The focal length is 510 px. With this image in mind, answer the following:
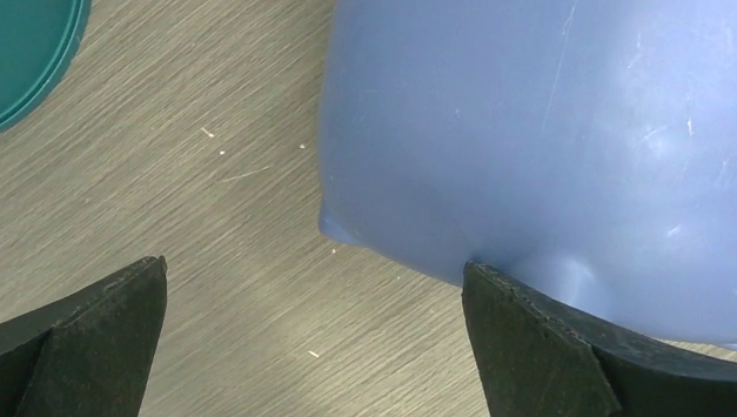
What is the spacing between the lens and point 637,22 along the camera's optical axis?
12.1 centimetres

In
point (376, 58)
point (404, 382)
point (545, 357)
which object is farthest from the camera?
point (404, 382)

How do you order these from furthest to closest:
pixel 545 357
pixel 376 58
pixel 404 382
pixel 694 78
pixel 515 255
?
1. pixel 404 382
2. pixel 376 58
3. pixel 515 255
4. pixel 694 78
5. pixel 545 357

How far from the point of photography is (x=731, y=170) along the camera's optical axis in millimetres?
123

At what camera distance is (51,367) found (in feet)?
0.267

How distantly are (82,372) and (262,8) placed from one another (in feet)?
0.993

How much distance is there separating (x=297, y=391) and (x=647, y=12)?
292mm

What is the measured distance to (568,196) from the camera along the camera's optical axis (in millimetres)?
131

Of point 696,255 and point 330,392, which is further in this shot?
point 330,392

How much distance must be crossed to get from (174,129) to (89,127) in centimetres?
6.4

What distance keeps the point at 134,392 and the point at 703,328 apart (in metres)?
0.146

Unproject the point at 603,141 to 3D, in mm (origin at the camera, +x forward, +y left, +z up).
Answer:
(126, -56, 16)

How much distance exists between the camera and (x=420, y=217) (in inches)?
6.19

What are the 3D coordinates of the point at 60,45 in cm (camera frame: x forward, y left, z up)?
(33.8, 21.7, 11.5)

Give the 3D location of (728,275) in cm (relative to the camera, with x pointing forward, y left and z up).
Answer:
(13.0, -8.6, -1.6)

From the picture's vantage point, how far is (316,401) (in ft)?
1.091

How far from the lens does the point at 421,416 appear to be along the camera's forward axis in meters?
0.329

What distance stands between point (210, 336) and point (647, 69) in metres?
0.300

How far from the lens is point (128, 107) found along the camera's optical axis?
0.345 meters

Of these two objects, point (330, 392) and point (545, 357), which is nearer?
point (545, 357)

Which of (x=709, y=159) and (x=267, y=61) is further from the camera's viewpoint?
(x=267, y=61)

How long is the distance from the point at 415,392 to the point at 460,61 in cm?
24.6

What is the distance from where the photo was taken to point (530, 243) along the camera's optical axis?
5.47 inches
